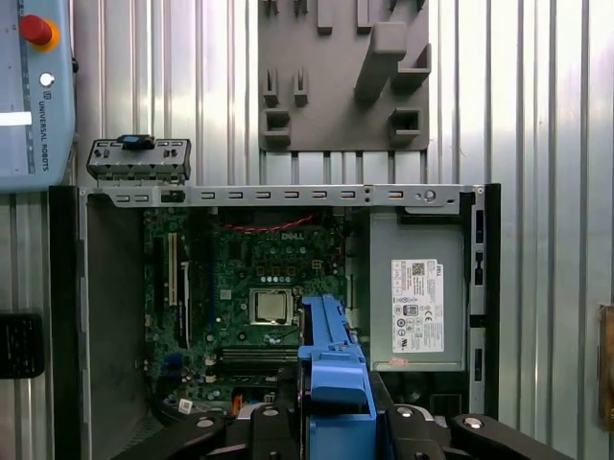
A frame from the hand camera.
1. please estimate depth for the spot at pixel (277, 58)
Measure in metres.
0.457
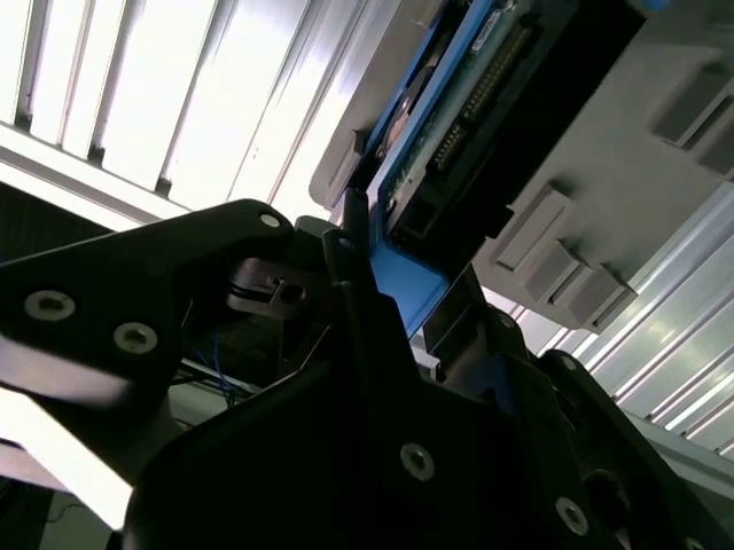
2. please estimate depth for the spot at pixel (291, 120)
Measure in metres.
0.248
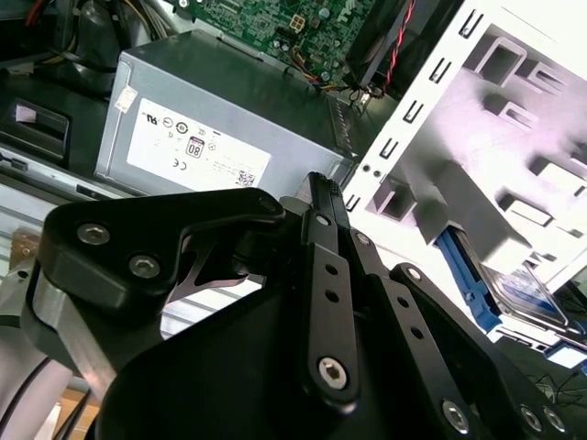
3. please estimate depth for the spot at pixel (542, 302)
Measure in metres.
0.319
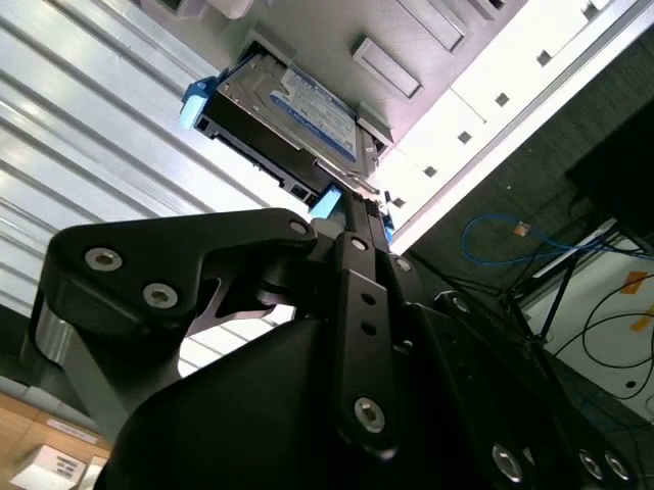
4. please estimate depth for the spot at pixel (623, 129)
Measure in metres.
1.098
